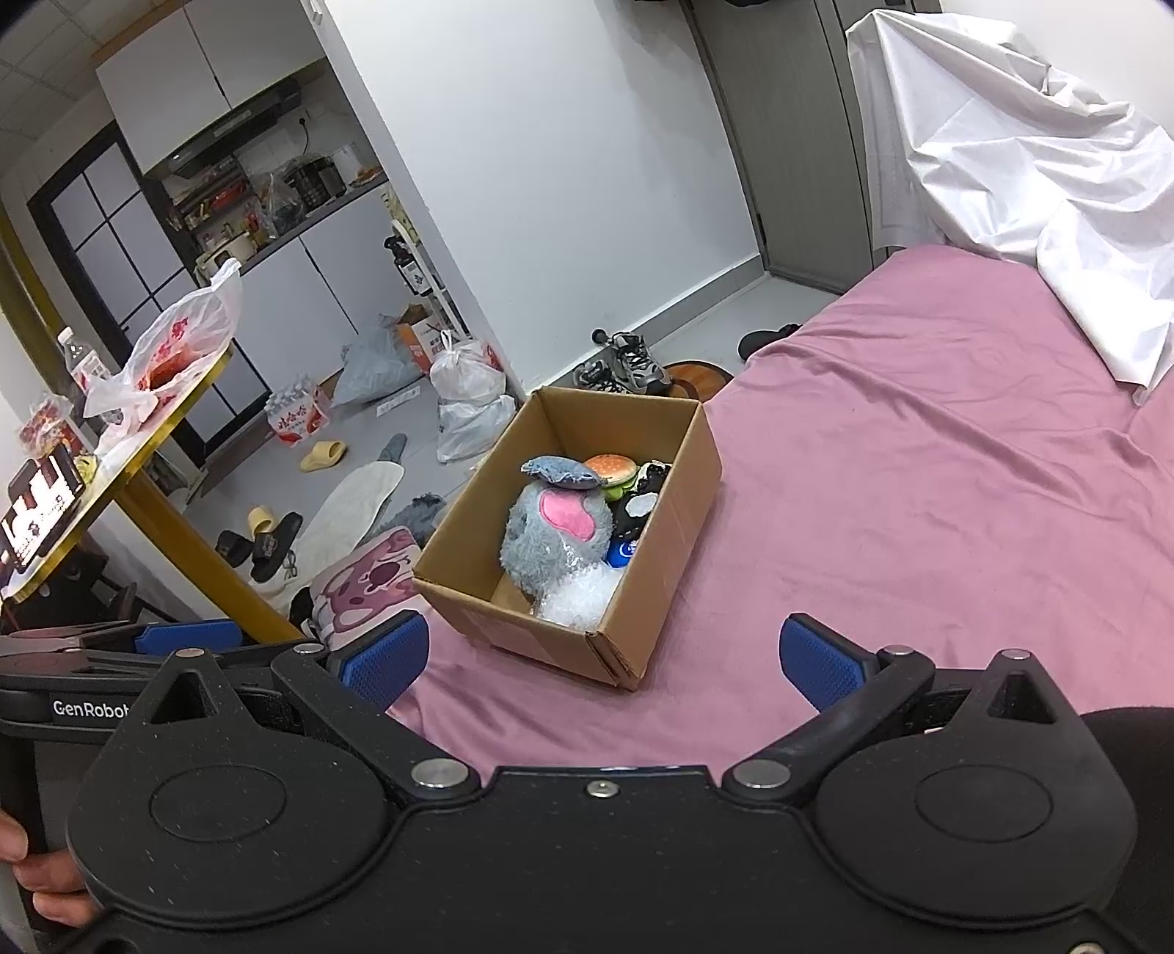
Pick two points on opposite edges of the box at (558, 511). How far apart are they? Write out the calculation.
Physical size ~ 17.1 cm
Endpoints: (472, 477), (688, 564)
Apparent size = sqrt((688 - 472)**2 + (564 - 477)**2) = 233 px
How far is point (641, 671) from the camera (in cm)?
33.2
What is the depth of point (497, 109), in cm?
103.9
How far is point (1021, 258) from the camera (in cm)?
48.3
